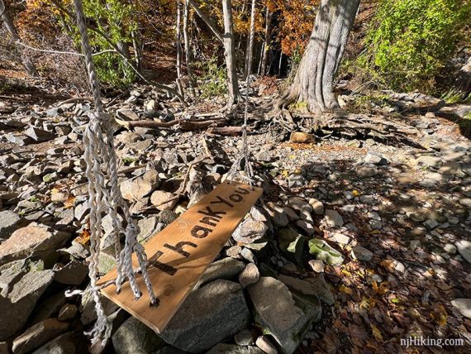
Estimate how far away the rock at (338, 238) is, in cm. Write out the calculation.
Edges: (330, 235), (349, 241)
Actual size ~ 24.0 cm
Size in the image = sqrt((349 - 330)**2 + (241 - 235)**2) = 20 px
Focal length ~ 230 px
Depth = focal length * actual size / size in the image = 230 * 24.0 / 20 = 276.0 cm
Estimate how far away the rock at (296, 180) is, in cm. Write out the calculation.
Edges: (287, 180), (306, 180)
Actual size ~ 29.6 cm
Size in the image = 306 - 287 = 19 px
Depth = focal length * actual size / size in the image = 230 * 29.6 / 19 = 358.3 cm
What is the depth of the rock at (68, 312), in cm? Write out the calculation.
Edges: (58, 312), (77, 312)
Actual size ~ 12.3 cm
Size in the image = 77 - 58 = 19 px
Depth = focal length * actual size / size in the image = 230 * 12.3 / 19 = 148.9 cm
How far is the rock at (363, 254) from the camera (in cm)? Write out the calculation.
Edges: (352, 249), (372, 259)
Actual size ~ 24.9 cm
Size in the image = sqrt((372 - 352)**2 + (259 - 249)**2) = 22 px
Depth = focal length * actual size / size in the image = 230 * 24.9 / 22 = 260.3 cm
